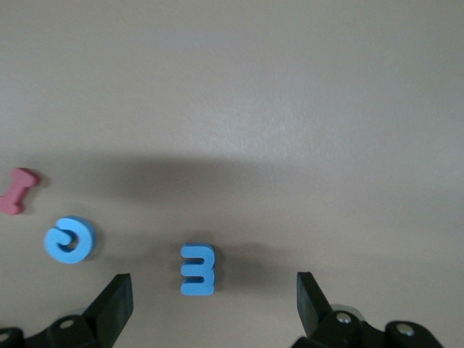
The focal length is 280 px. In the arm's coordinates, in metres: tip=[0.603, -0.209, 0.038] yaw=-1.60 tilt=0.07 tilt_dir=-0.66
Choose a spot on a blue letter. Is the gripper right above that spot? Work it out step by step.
Blue letter: pixel (199, 284)
Spot straight below the gripper: (215, 256)
Offset right in the picture ≈ -0.011 m
Offset up in the picture ≈ -0.019 m
Picture right, in the arm's axes = (cos(yaw), sin(yaw)) = (cos(-1.60), sin(-1.60)) = (-0.029, -1.000)
Picture up, in the arm's axes = (-sin(yaw), cos(yaw)) = (1.000, -0.029)
Move = offset right · picture right + offset up · picture up = -0.011 · (-0.029, -1.000) + (-0.019) · (1.000, -0.029) = (-0.019, 0.012) m
New position = tip + move = (0.603, -0.209) + (-0.019, 0.012) = (0.584, -0.197) m
Length of the move = √((-0.019)² + 0.012²) = 0.022 m
Lined up (within 0.02 m)? 0.022 ≥ 0.02, so no
